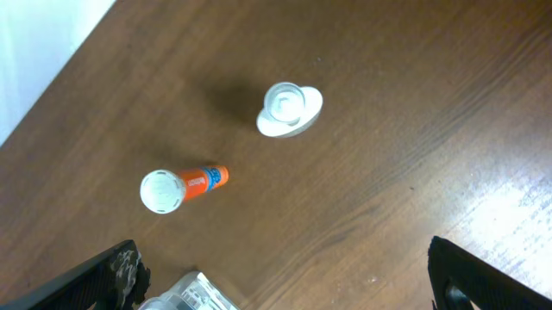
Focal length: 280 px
The distance from the camera to the spot at pixel [87, 251] is 38.2 centimetres.
Between the spot at pixel [437, 166] and the spot at pixel [58, 79], the greater distance from the camera belongs to the spot at pixel [58, 79].
The spot at pixel [87, 251] lies at a distance from the spot at pixel [58, 79] of about 24.1 centimetres.
Between the spot at pixel [437, 166] and the spot at pixel [239, 92], the distance is 24.8 centimetres.
Of the spot at pixel [475, 139] and the spot at pixel [171, 243], the one in front from the camera's view is the spot at pixel [475, 139].
The camera is separated from the spot at pixel [239, 92] by 34.6 centimetres.
Straight-line distance, the spot at pixel [171, 243] to the spot at pixel [538, 223]: 43.1 centimetres.
The camera depth at the spot at pixel [538, 223] is 30.5 centimetres.
